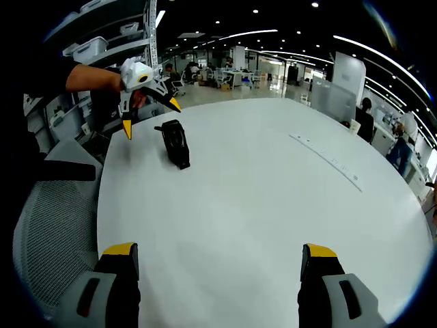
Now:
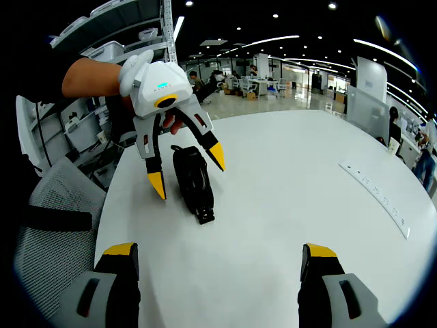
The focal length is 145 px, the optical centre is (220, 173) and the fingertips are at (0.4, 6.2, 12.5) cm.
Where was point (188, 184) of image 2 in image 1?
[172, 141]
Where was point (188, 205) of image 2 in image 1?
[171, 159]
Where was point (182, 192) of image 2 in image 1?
[168, 150]
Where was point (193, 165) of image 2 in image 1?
[177, 129]
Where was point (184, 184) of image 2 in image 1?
[171, 142]
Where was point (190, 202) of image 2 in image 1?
[174, 156]
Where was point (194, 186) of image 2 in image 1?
[177, 142]
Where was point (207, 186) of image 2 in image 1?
[185, 145]
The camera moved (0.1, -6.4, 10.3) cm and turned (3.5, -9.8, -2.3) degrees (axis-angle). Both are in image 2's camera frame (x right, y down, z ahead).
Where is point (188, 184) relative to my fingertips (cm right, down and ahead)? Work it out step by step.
Match in image 1: (172, 141)
Lens distortion: too large to triangulate
Depth by eye ~ 20.0 cm
Right of the camera = (x - centre x) * depth / focal length = (188 - 220) * 20.0 / 145 = -4.4 cm
Down from the camera = (y - centre y) * depth / focal length = (184 - 173) * 20.0 / 145 = 1.5 cm
Offset = (right, down, depth) - fingertips = (-4.4, 1.5, 20.0) - (0.4, 6.2, 12.5) = (-4.8, -4.7, 7.5) cm
If I closed now, would that point be between the fingertips? no
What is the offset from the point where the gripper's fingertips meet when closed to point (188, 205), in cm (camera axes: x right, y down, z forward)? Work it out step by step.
Match in image 1: (171, 159)
Lens distortion: small
Without the rotation = (171, 159) rotated by (-3.5, 9.8, 2.3) degrees = (198, 167)
Parallax in y = 167 - 205 = -38 px
Pixels from centre = 167 - 173 = -6 px
Depth = (focal length * move down - pixels from centre * move ahead) / parallax = (145 * (-6.4) - (-6) * 10.3) / (-38) = (-928 - (-61.8)) / (-38) = -866.2 / (-38) = 22.8 cm
Right of the camera ~ -5.2 cm
Down from the camera ~ 5.1 cm
Offset = (right, down, depth) - fingertips = (-5.2, 5.1, 22.8) - (0.4, 6.2, 12.5) = (-5.6, -1.1, 10.3) cm
If I closed now, would that point be between the fingertips? no
